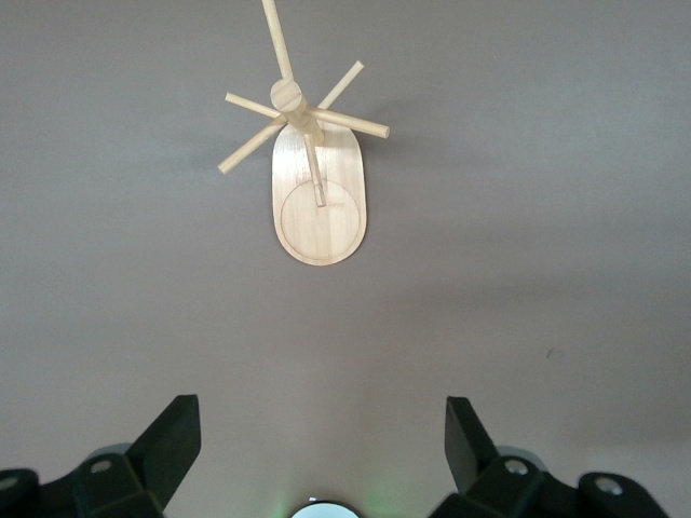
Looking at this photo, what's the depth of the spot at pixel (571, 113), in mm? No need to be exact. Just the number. 608
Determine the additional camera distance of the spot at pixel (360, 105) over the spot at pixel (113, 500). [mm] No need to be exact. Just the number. 518
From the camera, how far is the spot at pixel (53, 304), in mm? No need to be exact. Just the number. 659
